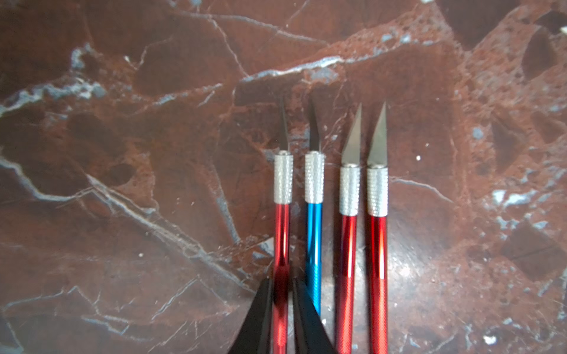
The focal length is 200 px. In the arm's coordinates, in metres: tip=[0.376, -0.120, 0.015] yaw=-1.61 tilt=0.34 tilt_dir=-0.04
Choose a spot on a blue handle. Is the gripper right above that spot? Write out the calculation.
Blue handle: pixel (314, 238)
Spot straight below the gripper: (282, 288)
Offset right in the picture: about 0.014 m
Offset up in the picture: about 0.024 m
Picture right, in the arm's axes = (cos(yaw), sin(yaw)) = (cos(-1.61), sin(-1.61)) = (-0.039, -0.999)
Picture up, in the arm's axes = (-sin(yaw), cos(yaw)) = (0.999, -0.039)
Move = offset right * picture right + offset up * picture up = 0.014 * (-0.039, -0.999) + 0.024 * (0.999, -0.039) = (0.023, -0.015) m
Goal = tip + move = (0.376, -0.120) + (0.023, -0.015) = (0.399, -0.135) m
Distance to move = sqrt(0.023^2 + (-0.015)^2) = 0.027 m
Lined up (within 0.02 m)? 0.027 >= 0.02, so no
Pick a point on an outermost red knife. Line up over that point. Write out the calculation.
Outermost red knife: pixel (282, 233)
Spot straight below the gripper: (282, 288)
Offset right in the picture: about 0.000 m
Offset up in the picture: about 0.026 m
Picture right, in the arm's axes = (cos(yaw), sin(yaw)) = (cos(-1.61), sin(-1.61)) = (-0.039, -0.999)
Picture up, in the arm's axes = (-sin(yaw), cos(yaw)) = (0.999, -0.039)
Move = offset right * picture right + offset up * picture up = 0.000 * (-0.039, -0.999) + 0.026 * (0.999, -0.039) = (0.026, -0.001) m
Goal = tip + move = (0.376, -0.120) + (0.026, -0.001) = (0.402, -0.121) m
Distance to move = sqrt(0.026^2 + (-0.001)^2) = 0.026 m
Lined up to begin with (within 0.02 m)? 0.026 >= 0.02, so no
